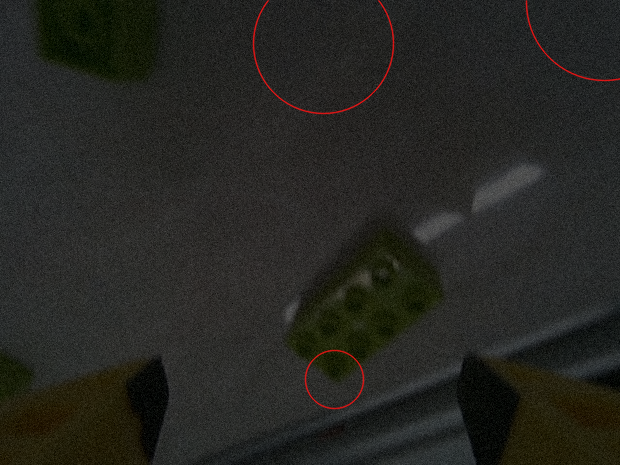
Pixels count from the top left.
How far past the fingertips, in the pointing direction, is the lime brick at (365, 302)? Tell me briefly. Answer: To be level with the lime brick at (365, 302), the gripper must still advance 0.052 m.
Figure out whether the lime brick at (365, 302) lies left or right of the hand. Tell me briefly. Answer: Relative to the end effector, the lime brick at (365, 302) falls on the right.
